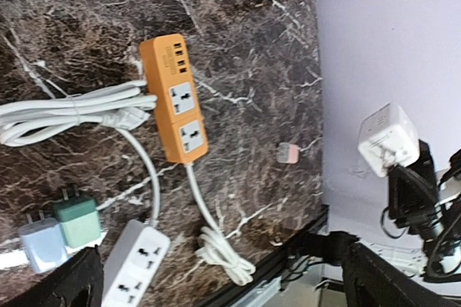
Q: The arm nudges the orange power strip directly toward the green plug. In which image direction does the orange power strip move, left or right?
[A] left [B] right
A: [A]
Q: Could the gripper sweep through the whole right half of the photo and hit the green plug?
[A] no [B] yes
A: [A]
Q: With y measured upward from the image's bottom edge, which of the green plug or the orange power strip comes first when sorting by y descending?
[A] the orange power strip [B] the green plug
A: [A]
